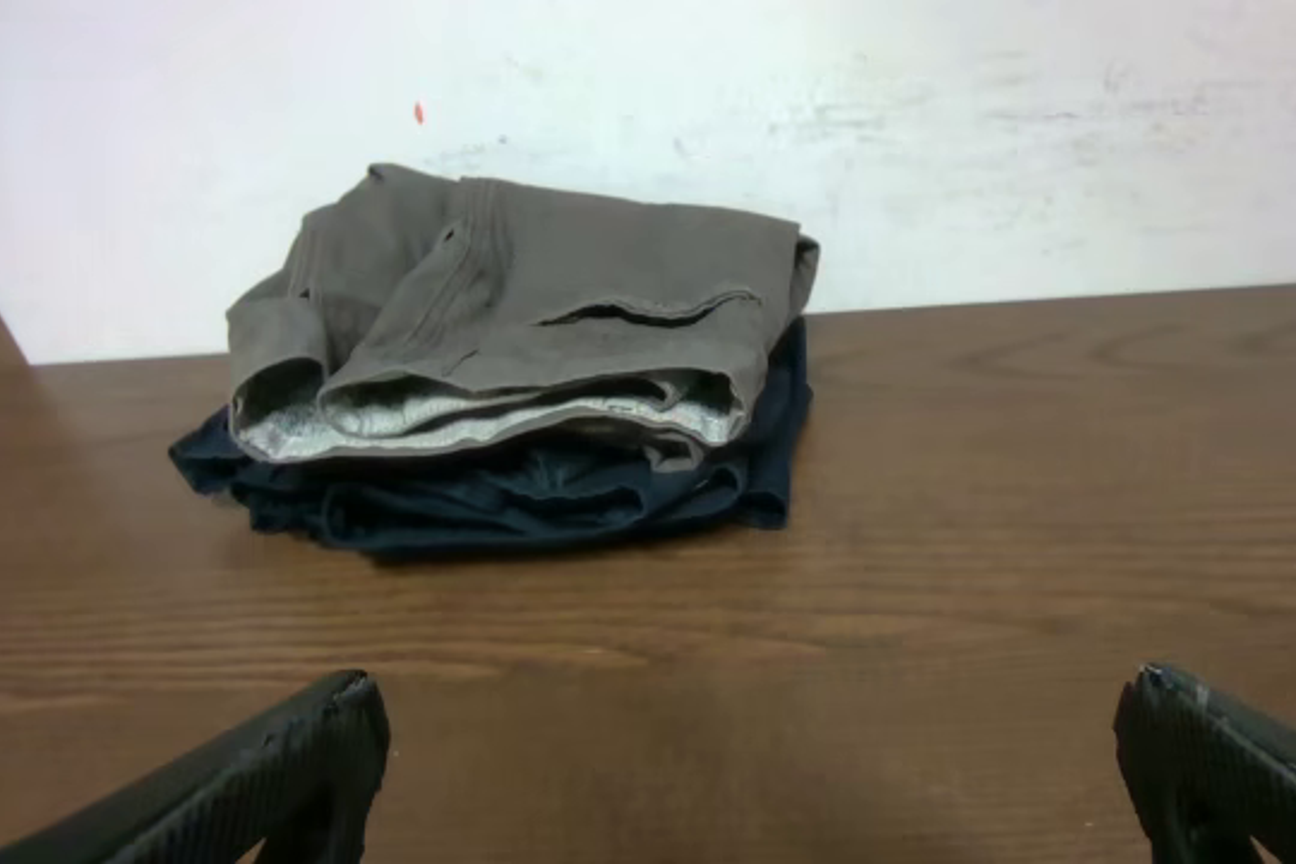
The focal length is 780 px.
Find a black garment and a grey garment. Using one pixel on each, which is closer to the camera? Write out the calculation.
Black garment: at (560, 490), depth ≈ 34.9 cm
Grey garment: at (486, 310), depth ≈ 42.0 cm
Comparison: 34.9 < 42.0
Closer: black garment
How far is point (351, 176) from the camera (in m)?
0.547
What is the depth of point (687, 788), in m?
0.272
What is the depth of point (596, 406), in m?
0.327
